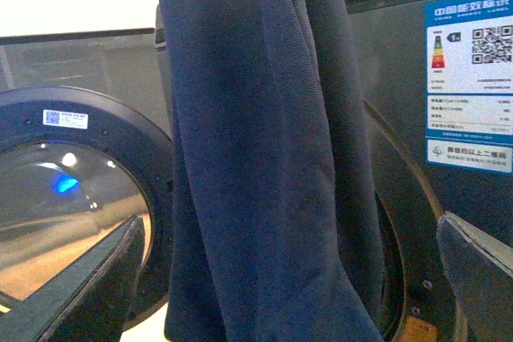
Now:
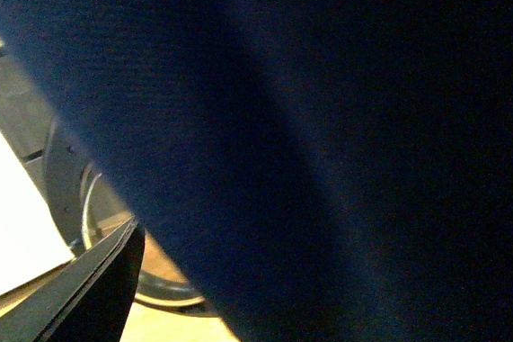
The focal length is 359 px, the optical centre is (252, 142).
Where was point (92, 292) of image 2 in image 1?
on the gripper
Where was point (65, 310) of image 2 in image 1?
on the gripper
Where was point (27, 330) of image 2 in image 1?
on the gripper
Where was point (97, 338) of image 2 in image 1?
on the gripper
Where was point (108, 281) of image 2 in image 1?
on the gripper
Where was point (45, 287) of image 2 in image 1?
on the gripper
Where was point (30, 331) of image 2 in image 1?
on the gripper
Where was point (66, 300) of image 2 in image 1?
on the gripper
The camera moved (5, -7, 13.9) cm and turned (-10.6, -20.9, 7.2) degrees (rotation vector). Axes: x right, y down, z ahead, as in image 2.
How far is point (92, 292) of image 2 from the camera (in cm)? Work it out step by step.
Same point in image 1: it moves with the camera, so can't triangulate
Estimated depth ≈ 7.5 cm
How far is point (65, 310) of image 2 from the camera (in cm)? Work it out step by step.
Same point in image 1: it moves with the camera, so can't triangulate
Estimated depth ≈ 6.7 cm
